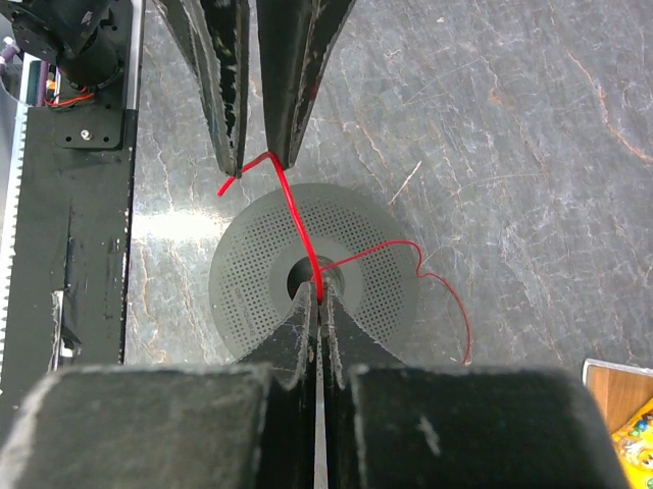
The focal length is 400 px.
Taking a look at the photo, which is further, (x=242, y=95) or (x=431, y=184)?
(x=431, y=184)

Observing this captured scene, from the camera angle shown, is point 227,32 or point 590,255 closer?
point 227,32

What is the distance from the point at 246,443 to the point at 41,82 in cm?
57.4

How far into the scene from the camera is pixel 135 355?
414mm

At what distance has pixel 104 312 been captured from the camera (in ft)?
1.372

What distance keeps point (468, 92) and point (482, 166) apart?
10.0cm

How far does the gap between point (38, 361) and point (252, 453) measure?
18.86 inches

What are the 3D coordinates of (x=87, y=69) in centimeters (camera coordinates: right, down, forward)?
(-25.0, -18.5, 41.5)

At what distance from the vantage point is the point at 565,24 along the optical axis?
21.07 inches

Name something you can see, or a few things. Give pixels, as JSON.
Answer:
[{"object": "thin red cable", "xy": [296, 219]}]

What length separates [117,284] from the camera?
425 mm

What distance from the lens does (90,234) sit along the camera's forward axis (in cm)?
43.0

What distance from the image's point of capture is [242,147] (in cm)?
11.2

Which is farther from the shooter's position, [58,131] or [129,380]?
[58,131]

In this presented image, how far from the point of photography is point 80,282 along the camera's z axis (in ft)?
1.380

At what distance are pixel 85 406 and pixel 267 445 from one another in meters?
0.017

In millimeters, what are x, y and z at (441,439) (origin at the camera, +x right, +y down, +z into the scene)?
(9, 15, 30)

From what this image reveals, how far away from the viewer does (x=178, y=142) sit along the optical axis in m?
0.459
